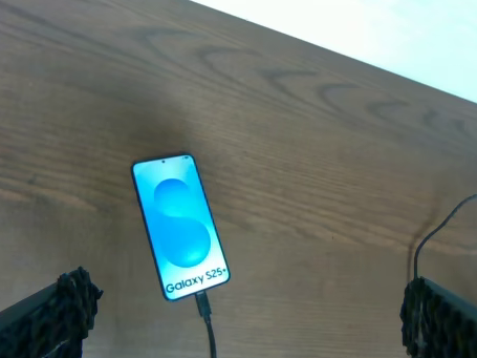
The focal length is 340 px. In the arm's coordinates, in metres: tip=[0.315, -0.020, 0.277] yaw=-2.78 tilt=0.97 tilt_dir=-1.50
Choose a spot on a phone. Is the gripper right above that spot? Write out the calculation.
Phone: at (187, 249)
Spot straight below the gripper: (133, 327)
Offset right in the picture ≈ 0.043 m
Offset up in the picture ≈ 0.079 m
Picture right, in the arm's axes = (cos(yaw), sin(yaw)) = (cos(-2.78), sin(-2.78)) = (-0.935, -0.354)
Picture up, in the arm's axes = (-sin(yaw), cos(yaw)) = (0.354, -0.935)
Move = offset right × picture right + offset up × picture up = 0.043 × (-0.935, -0.354) + 0.079 × (0.354, -0.935) = (-0.012, -0.089) m
New position = tip + move = (0.315, -0.020) + (-0.012, -0.089) = (0.303, -0.109) m
Length of the move = √((-0.012)² + (-0.089)²) = 0.090 m
Lined up (within 0.02 m)? 0.090 ≥ 0.02, so no
